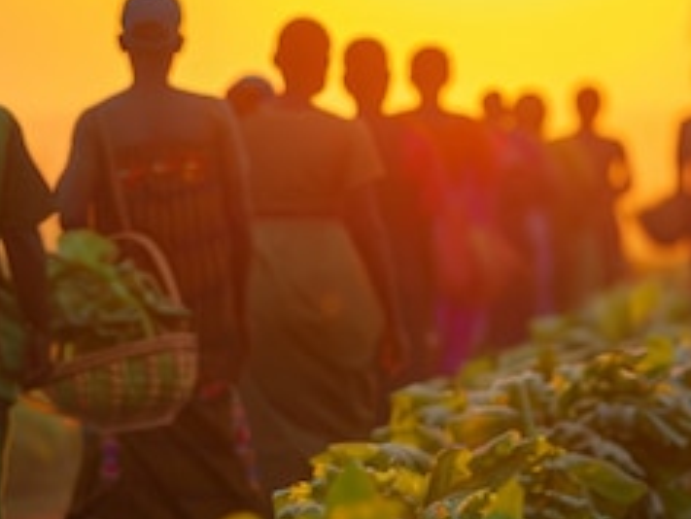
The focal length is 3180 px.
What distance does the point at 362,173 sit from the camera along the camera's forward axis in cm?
1151

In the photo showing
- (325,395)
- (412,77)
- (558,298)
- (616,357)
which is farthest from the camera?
(558,298)

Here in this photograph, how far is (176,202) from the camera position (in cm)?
1031

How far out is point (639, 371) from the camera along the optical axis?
406 inches

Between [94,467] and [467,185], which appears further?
[467,185]

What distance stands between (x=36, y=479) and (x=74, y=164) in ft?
23.2

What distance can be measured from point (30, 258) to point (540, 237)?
28.0ft

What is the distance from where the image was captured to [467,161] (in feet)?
49.4

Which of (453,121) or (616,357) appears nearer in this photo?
(616,357)

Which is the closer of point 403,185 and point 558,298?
point 403,185

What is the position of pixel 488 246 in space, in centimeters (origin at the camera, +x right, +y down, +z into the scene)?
(69, -6, 1543)

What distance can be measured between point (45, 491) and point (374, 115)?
4.31m

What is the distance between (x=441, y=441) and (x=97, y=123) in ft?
6.58

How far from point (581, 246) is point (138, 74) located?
28.0 ft

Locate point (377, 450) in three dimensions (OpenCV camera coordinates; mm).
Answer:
(80, 482, 8049)

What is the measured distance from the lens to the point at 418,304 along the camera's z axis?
1287 centimetres

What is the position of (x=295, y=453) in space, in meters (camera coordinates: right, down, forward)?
(-0.18, 0.69, 11.38)

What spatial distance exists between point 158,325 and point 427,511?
2872 millimetres

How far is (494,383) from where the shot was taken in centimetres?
983

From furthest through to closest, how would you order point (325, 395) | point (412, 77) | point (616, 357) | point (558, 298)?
point (558, 298) > point (412, 77) > point (325, 395) > point (616, 357)

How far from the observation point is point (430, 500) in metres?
7.64

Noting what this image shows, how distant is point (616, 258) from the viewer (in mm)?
19710

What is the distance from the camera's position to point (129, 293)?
9684mm
